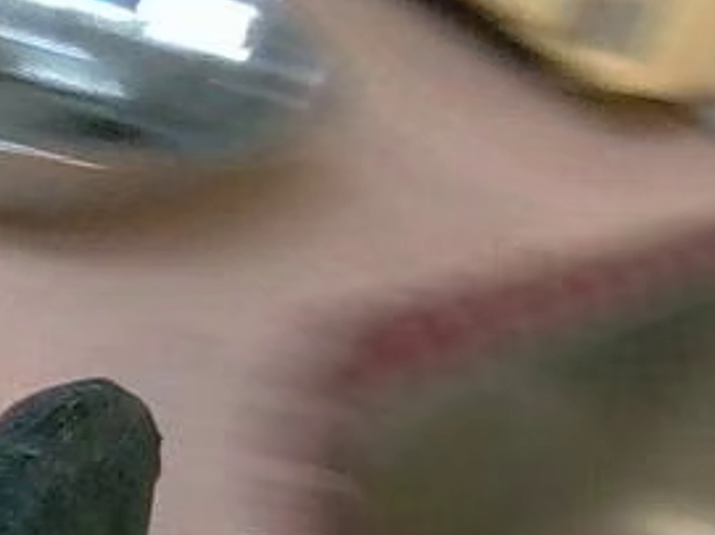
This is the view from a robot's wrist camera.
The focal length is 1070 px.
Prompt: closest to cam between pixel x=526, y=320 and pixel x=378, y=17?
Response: Pixel x=526, y=320

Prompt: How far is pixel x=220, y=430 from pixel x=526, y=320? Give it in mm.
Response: ~109 mm

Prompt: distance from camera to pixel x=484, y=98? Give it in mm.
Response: ~384 mm

